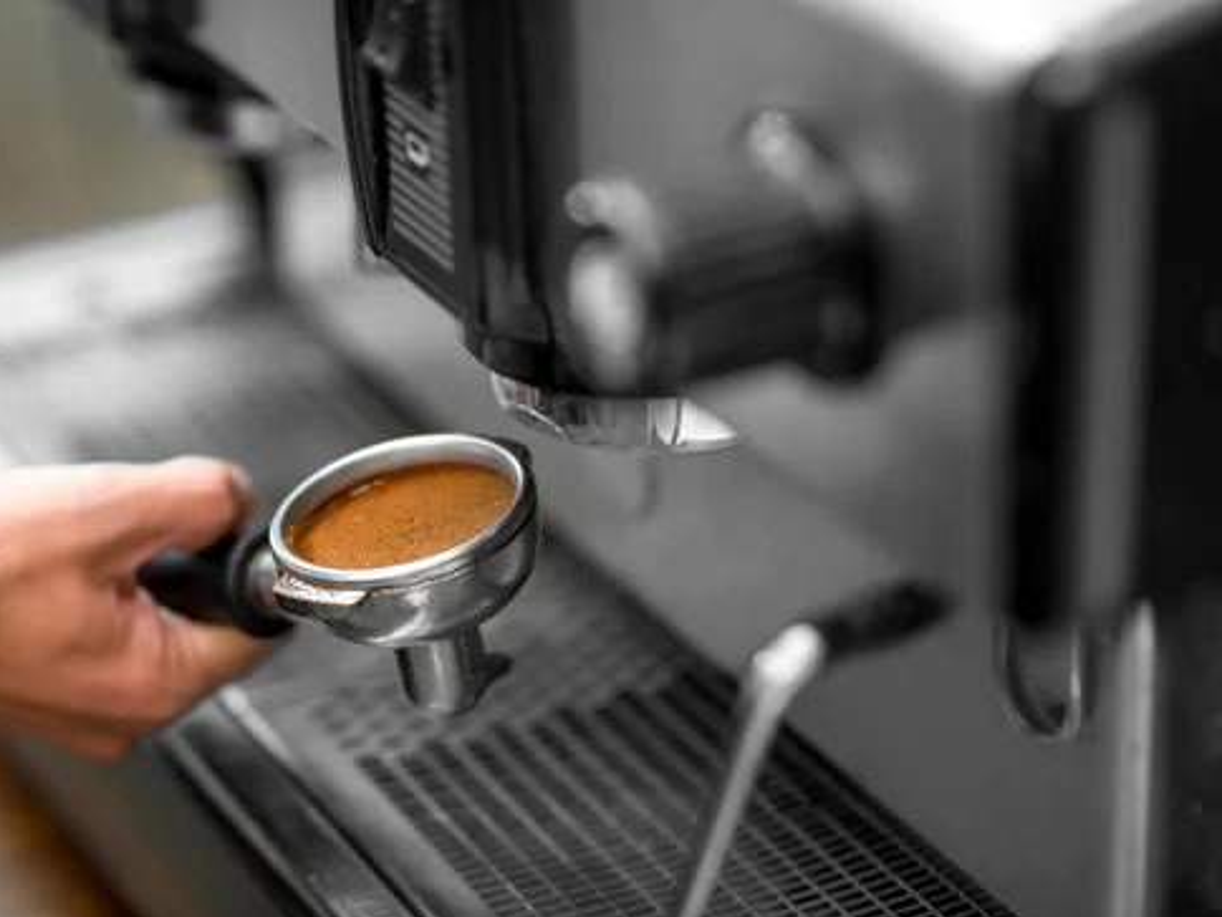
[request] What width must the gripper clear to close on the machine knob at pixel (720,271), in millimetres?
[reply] 48 mm
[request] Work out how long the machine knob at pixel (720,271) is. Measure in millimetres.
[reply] 80 mm
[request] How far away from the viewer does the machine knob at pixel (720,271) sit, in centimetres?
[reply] 92.2 cm
